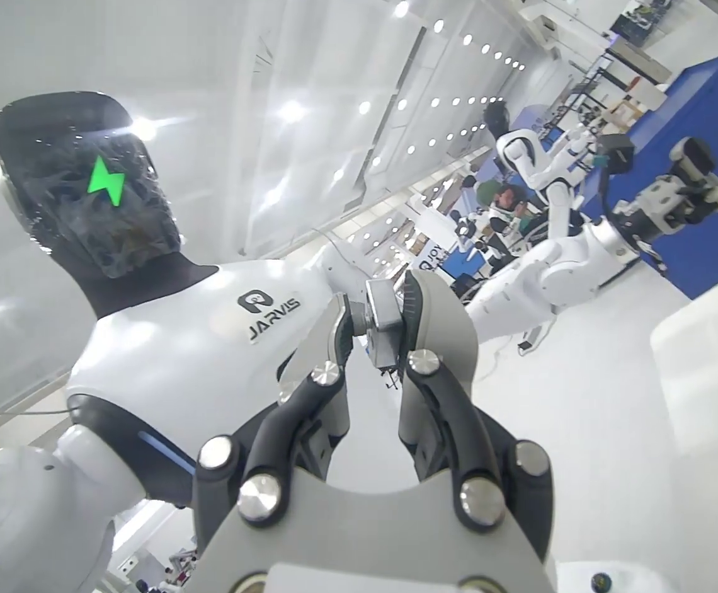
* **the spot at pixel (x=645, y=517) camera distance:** 899 millimetres
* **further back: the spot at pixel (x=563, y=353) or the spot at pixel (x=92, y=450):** the spot at pixel (x=563, y=353)
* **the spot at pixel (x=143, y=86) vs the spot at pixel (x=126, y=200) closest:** the spot at pixel (x=126, y=200)
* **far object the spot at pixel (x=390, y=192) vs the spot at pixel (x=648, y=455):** the spot at pixel (x=390, y=192)
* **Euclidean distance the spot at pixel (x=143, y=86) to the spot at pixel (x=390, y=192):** 5727 millimetres
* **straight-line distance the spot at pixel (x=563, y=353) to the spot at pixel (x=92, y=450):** 2399 millimetres
